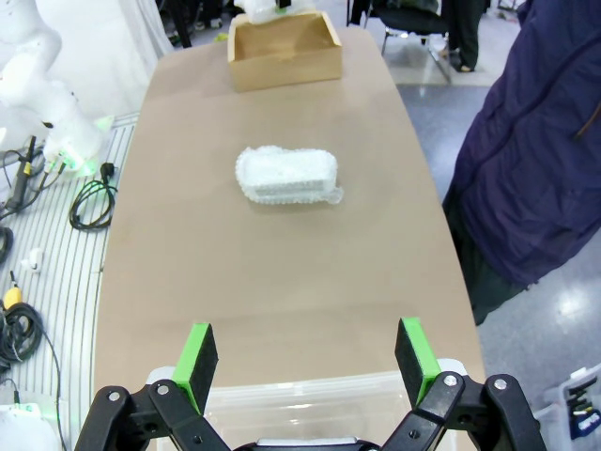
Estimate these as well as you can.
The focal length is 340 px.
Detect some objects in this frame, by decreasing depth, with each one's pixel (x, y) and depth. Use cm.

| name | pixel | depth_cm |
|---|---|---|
| black chair | [404, 21] | 181.3 |
| clear plastic bin | [553, 419] | 98.2 |
| brown cardboard box | [303, 47] | 79.3 |
| white bubble wrap package | [266, 174] | 50.4 |
| clear plastic bin | [369, 408] | 41.5 |

